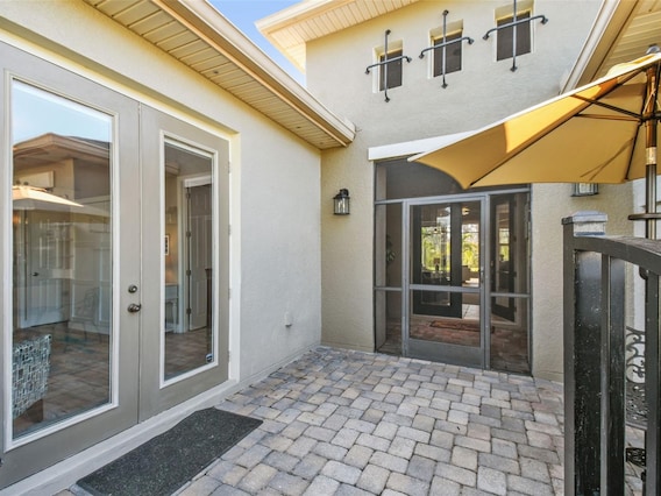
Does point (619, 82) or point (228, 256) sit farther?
point (228, 256)

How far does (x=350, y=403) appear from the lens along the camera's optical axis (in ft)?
10.4

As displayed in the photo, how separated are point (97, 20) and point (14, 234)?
61.9 inches

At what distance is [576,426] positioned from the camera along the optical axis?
1.22m

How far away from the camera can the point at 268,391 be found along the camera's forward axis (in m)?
3.44

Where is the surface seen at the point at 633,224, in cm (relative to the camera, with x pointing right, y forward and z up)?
(317, 344, 25)

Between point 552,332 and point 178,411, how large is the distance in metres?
4.04

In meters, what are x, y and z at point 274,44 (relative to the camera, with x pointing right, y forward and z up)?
(-0.97, 5.55, 3.48)

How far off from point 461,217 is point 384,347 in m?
2.19

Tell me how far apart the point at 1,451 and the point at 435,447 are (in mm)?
2797

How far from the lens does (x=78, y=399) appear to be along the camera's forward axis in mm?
2293

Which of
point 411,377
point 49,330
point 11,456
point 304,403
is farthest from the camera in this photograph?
point 411,377

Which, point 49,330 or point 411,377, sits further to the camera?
point 411,377

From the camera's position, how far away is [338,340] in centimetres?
496

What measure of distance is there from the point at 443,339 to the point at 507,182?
2542 millimetres

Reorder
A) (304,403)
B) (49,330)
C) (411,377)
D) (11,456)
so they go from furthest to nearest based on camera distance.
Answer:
(411,377), (304,403), (49,330), (11,456)

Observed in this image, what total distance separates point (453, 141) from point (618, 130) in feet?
4.51

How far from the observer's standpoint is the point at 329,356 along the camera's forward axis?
179 inches

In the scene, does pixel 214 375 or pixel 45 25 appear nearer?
pixel 45 25

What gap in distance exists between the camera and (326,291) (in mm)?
5074

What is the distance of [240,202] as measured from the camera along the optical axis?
349 centimetres

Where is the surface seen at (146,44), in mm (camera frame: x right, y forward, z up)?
(-1474, 2572, 1623)

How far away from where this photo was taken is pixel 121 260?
8.11 ft
